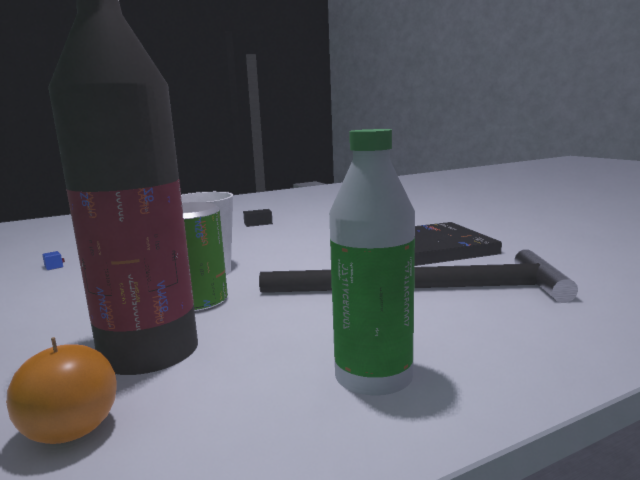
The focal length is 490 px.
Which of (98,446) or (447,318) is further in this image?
(447,318)

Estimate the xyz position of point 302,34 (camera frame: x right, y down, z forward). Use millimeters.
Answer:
(-142, -1667, 3937)

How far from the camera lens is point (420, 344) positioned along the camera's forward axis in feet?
1.43

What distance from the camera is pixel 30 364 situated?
1.022ft

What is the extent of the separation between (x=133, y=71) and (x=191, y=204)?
0.20 metres

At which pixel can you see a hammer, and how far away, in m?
[444, 277], 0.554 m

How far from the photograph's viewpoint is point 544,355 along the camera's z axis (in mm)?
410

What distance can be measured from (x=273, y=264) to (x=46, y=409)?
0.40 meters

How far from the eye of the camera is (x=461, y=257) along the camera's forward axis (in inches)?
26.19

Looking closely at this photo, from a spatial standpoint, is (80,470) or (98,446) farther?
(98,446)

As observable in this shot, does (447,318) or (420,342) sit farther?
(447,318)

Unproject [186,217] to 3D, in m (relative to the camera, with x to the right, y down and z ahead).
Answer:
(-0.136, -0.023, 0.496)

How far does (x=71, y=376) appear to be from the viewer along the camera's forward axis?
307 mm

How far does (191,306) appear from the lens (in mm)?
436

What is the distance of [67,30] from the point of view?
8.479 ft

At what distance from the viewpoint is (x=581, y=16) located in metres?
2.98

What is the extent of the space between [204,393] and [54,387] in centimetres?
10.9

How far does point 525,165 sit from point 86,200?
4.891 feet

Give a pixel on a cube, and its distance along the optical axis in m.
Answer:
(52,260), 0.694 m
